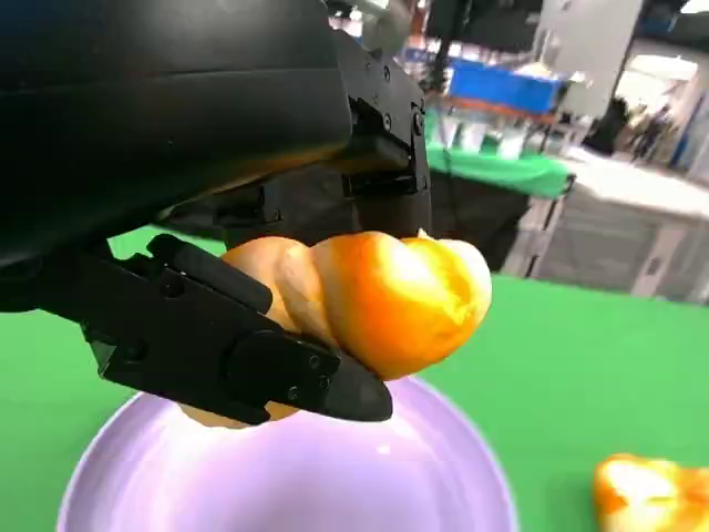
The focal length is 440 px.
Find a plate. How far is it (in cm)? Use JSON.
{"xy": [414, 471], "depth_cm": 23.5}
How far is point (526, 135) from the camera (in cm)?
100.2
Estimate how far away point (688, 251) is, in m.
1.162
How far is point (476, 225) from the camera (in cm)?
99.3
